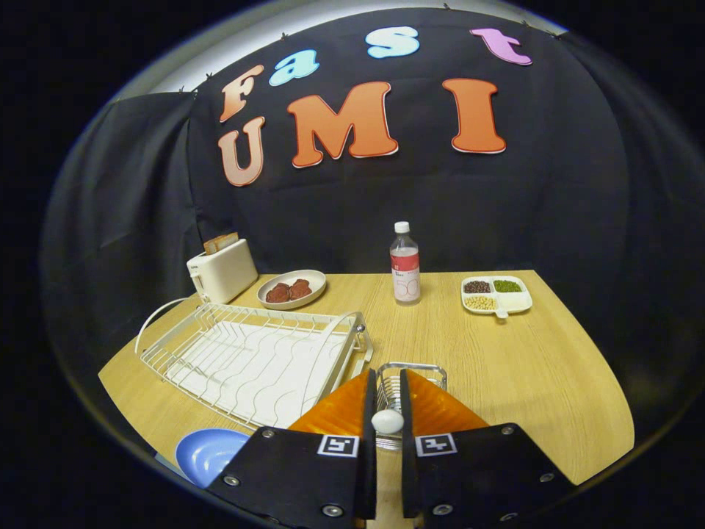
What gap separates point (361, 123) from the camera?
0.566m

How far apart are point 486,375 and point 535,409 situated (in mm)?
96

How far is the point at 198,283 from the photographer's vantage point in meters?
0.565

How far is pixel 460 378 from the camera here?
26.8 centimetres

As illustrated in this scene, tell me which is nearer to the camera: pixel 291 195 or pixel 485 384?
pixel 485 384

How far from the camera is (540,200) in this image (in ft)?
1.551

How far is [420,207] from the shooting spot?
2.004ft

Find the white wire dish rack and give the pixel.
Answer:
[254, 360]

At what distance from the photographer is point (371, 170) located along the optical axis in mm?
617

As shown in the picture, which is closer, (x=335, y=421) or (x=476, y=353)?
(x=335, y=421)

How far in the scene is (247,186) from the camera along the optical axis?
0.801m

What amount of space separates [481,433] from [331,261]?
74.5 cm

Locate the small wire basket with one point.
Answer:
[389, 390]

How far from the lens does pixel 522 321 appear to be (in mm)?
340

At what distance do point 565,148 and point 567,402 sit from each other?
68.7 cm

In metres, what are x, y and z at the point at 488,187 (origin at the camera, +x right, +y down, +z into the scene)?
(0.341, -0.234, 0.519)

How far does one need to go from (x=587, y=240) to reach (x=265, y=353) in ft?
2.848

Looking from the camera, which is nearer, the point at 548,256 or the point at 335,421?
the point at 335,421

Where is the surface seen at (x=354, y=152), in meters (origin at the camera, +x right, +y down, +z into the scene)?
(-0.005, -0.362, 0.612)
